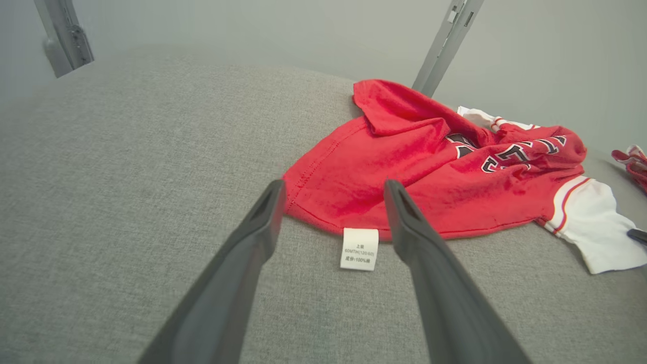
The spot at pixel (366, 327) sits 15.3 cm from the camera.
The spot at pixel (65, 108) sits 23.1 cm from the camera.
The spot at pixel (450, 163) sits 24.6 cm from the camera.
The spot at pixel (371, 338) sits 15.0 cm from the camera.
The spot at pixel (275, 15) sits 62.6 cm from the camera.
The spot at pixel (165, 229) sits 16.5 cm from the camera.
